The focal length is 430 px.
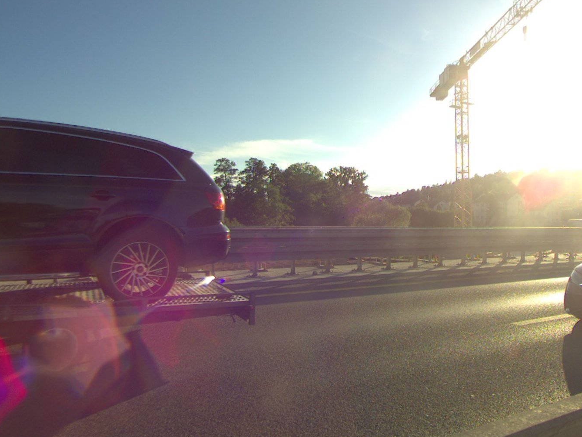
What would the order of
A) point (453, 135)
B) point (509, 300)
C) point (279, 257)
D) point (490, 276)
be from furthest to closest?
point (453, 135) → point (490, 276) → point (509, 300) → point (279, 257)

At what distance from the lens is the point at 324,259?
36.7ft

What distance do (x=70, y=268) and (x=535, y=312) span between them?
6.39m

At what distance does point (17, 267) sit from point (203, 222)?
5.57 ft

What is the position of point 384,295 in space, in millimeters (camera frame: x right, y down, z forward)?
(1744, 1378, 7813)

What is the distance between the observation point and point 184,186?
4.70 metres

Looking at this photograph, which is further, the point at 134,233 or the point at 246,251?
the point at 246,251

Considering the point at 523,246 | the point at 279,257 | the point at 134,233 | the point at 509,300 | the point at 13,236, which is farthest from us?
the point at 523,246

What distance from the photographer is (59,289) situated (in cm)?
513

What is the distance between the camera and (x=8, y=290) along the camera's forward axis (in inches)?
191

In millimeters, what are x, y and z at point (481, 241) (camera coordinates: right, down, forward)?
(6116, 713, 13242)

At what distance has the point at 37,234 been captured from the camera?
4.11m

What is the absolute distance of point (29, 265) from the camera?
412 cm

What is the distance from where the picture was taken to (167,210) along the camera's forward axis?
4677 millimetres

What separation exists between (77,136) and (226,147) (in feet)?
5.01

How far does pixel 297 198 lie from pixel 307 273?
4.82 metres

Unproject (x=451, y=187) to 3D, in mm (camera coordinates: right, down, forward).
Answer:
(25935, -4836, 67105)

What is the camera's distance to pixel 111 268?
449 centimetres

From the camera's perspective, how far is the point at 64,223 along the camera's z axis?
4.24m

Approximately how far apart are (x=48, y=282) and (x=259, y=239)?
259 centimetres

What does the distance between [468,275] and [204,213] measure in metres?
8.09

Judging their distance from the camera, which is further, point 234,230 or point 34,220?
point 234,230

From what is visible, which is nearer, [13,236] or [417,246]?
[13,236]
